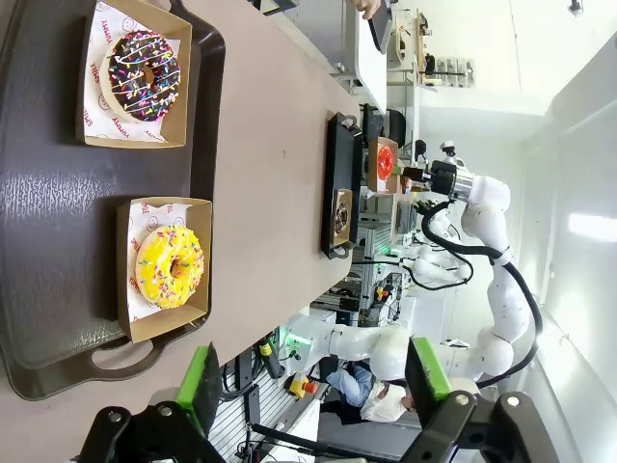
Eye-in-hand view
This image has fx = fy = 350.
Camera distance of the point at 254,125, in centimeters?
Estimated at 54.9 cm.
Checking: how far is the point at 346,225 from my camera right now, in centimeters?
Maybe 99.2 cm.
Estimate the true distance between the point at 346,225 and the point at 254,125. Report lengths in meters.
They're about 0.507 m apart.
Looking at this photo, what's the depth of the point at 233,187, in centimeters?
The depth is 51.9 cm.
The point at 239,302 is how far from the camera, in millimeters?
It's 562 mm away.
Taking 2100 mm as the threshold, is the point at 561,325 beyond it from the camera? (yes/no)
Yes.
